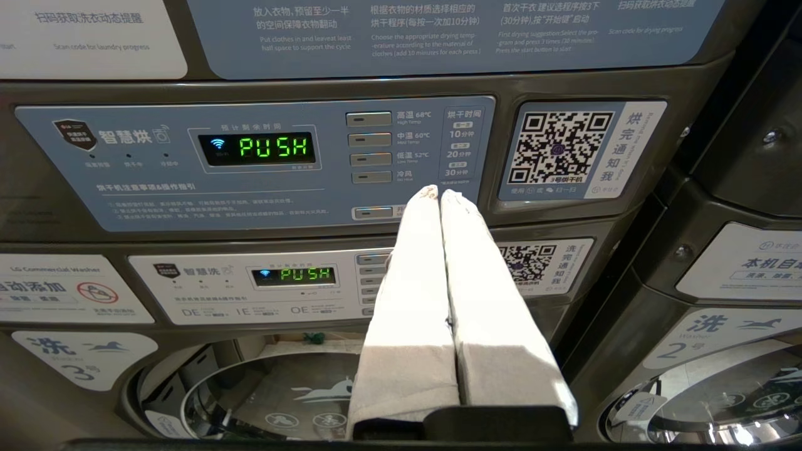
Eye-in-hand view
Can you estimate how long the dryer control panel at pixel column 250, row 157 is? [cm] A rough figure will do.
~28 cm
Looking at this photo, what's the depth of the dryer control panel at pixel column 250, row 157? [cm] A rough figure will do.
~27 cm
